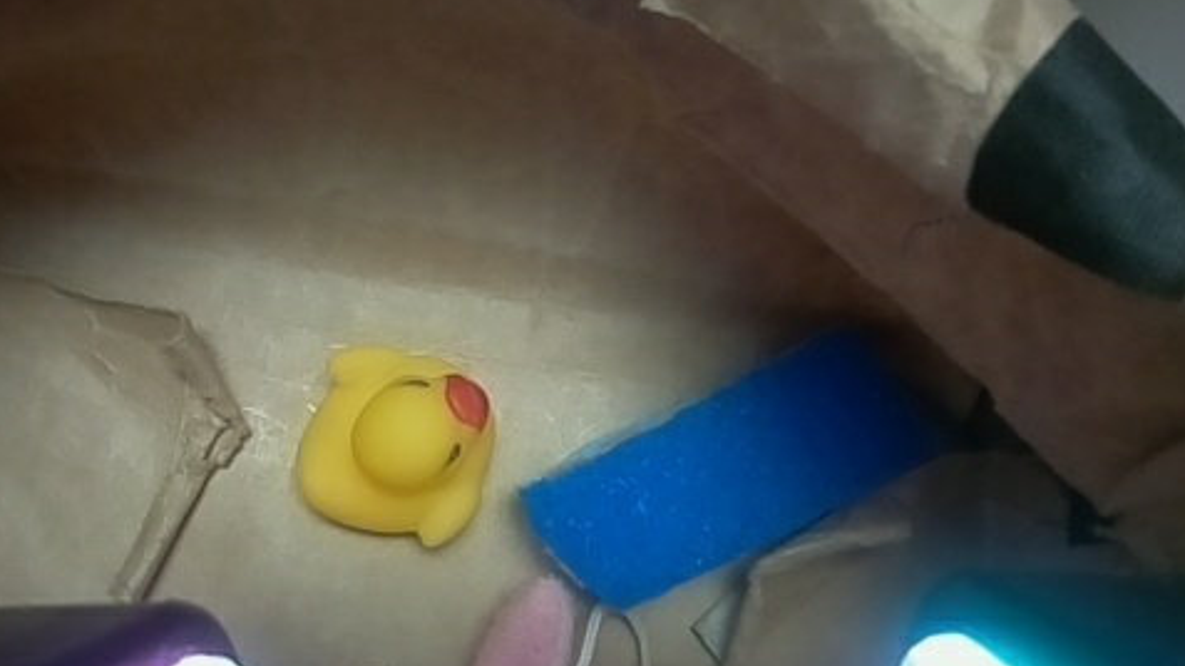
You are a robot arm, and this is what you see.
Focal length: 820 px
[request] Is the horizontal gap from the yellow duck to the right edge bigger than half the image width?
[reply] yes
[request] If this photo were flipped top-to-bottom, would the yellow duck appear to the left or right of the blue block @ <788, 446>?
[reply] left
